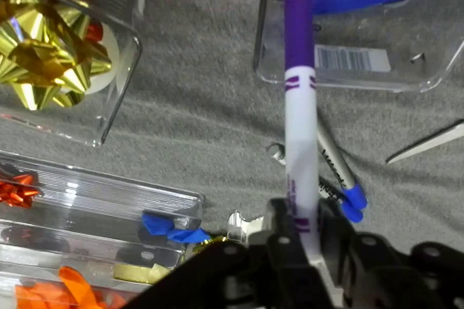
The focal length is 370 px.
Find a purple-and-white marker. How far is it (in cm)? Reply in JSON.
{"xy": [301, 118], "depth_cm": 16.2}
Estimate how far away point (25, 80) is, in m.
0.192
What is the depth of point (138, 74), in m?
0.304
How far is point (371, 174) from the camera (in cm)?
39.6
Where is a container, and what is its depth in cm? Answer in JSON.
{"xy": [389, 45], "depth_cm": 22.3}
